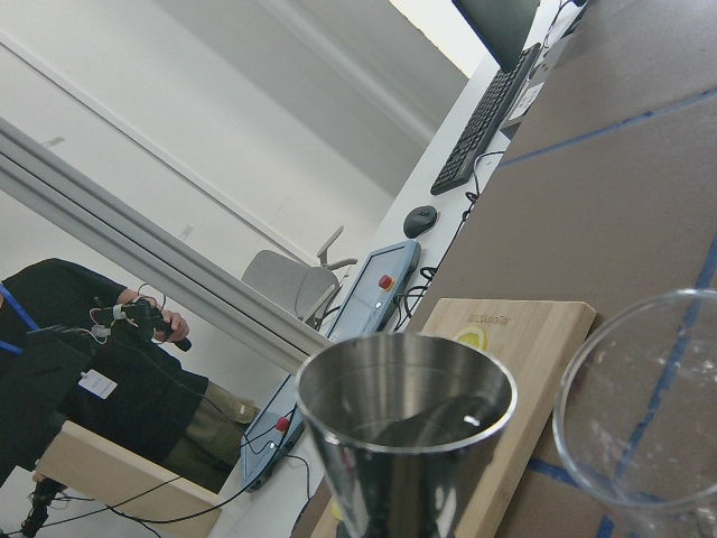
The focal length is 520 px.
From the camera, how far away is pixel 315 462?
37.37 inches

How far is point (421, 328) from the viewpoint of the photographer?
68.5cm

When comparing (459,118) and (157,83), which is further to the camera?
(157,83)

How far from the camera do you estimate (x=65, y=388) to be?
42.96 inches

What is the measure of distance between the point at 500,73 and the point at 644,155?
3.060 ft

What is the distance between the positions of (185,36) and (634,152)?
248.8 centimetres

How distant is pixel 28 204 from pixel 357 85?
2166 mm

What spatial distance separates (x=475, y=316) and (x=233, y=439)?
3.967 ft

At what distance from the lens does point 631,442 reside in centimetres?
15.7

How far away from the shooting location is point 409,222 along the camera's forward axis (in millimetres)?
1205

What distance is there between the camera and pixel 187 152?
2.50 m

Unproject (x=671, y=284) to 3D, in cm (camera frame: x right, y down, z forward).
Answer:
(24.3, 0.9, 40.5)

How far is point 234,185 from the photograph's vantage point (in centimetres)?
258.0

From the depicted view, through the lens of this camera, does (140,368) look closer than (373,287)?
No

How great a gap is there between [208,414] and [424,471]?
1.52 m

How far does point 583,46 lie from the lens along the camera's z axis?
81.0cm

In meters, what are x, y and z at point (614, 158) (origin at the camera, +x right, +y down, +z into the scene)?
(0.277, -0.123, 0.564)

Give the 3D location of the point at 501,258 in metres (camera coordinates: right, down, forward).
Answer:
(0.173, -0.017, 0.634)

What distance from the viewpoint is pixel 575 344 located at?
17.25 inches

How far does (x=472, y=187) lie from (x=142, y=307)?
0.78m

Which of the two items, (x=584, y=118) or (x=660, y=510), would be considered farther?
(x=584, y=118)

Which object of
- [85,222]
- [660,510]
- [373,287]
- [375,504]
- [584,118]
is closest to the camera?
[660,510]

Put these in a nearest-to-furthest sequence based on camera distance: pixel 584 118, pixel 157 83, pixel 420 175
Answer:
pixel 584 118, pixel 420 175, pixel 157 83
